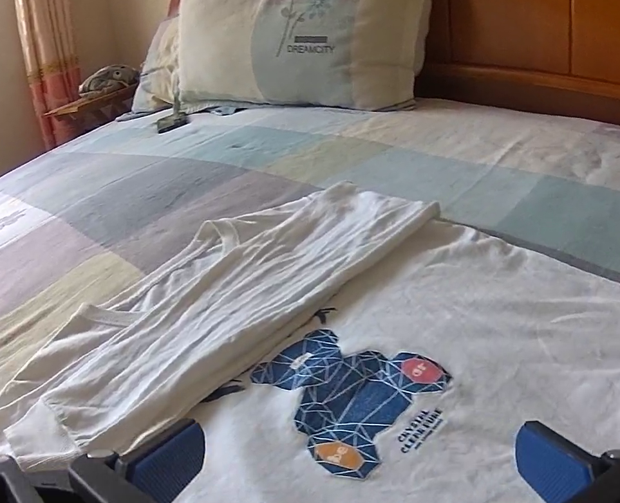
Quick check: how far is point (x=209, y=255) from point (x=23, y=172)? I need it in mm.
1075
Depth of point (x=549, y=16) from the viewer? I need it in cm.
74.1
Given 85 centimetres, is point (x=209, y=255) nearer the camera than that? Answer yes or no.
yes
